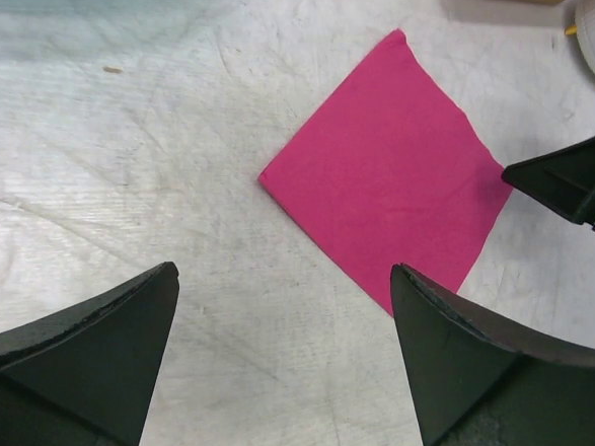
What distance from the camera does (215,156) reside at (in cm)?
28.5

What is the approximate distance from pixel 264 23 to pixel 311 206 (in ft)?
0.487

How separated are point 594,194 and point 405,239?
0.451ft

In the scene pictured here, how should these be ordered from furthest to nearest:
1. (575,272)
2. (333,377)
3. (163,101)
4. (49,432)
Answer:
(575,272) → (333,377) → (163,101) → (49,432)

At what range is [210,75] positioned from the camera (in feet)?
0.951

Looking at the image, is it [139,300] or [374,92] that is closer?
[139,300]

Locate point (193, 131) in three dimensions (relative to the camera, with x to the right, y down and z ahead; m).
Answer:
(-0.073, -0.064, 0.280)

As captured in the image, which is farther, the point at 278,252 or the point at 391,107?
the point at 391,107

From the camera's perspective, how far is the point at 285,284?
11.63 inches

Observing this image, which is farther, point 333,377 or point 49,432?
point 333,377

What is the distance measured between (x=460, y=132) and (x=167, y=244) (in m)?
0.291

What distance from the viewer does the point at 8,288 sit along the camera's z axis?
0.743 feet

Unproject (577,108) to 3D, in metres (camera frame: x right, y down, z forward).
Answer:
(0.335, -0.136, 0.471)

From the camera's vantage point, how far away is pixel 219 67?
29.4cm

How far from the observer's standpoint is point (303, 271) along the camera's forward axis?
11.90 inches

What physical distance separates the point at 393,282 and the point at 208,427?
0.614ft

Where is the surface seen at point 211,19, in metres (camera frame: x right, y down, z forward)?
(-0.064, -0.151, 0.295)

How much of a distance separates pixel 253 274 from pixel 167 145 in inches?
4.22

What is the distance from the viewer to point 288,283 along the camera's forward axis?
297 mm

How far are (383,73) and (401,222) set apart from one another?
0.134 m

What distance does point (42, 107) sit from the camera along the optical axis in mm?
244

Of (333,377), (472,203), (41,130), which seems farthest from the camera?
(472,203)

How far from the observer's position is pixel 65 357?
0.078 m
